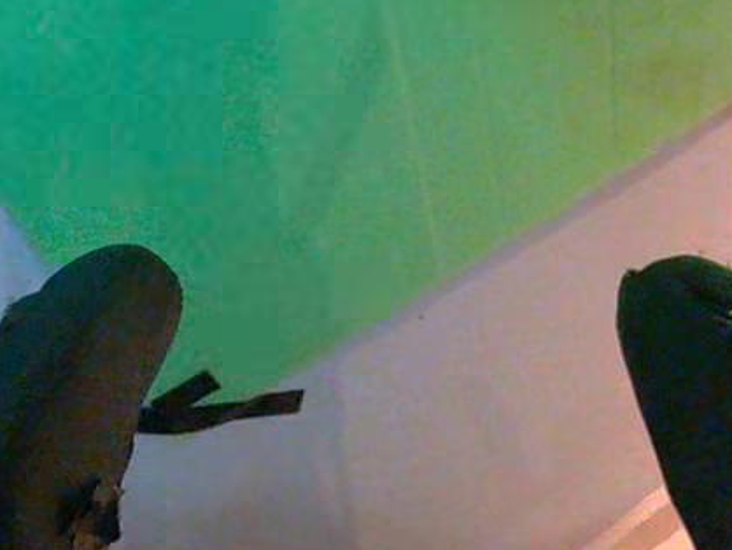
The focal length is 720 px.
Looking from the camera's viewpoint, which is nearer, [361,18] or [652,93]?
[361,18]

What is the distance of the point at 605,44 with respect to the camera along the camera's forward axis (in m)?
0.327

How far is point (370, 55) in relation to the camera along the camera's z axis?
0.266m

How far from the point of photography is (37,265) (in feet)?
0.837

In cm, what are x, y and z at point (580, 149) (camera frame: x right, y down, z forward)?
(10.8, -6.4, 36.2)

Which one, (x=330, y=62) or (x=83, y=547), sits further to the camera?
(x=330, y=62)

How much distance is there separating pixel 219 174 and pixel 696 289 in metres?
0.206

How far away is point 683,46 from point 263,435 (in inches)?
11.61

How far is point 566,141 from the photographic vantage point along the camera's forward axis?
0.353 meters

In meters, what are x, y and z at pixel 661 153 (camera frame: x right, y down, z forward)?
(0.165, -0.069, 0.402)

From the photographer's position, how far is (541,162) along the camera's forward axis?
1.157 feet

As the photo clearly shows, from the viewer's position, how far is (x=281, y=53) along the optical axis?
9.76 inches

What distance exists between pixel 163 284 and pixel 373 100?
19.7cm

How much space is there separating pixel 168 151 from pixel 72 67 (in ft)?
0.146

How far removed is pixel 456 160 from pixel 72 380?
26.9 centimetres

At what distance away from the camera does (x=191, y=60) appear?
0.234 metres

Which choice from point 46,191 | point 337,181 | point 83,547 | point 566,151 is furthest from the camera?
point 566,151

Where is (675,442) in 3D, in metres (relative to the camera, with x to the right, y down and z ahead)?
(0.037, 0.020, 0.088)

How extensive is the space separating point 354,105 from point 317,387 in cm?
16.5

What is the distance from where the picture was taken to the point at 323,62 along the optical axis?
25.8cm

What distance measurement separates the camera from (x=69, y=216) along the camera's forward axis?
24.8 cm

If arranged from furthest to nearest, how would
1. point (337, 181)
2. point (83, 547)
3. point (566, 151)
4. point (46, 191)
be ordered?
1. point (566, 151)
2. point (337, 181)
3. point (46, 191)
4. point (83, 547)

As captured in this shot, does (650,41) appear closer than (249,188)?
No
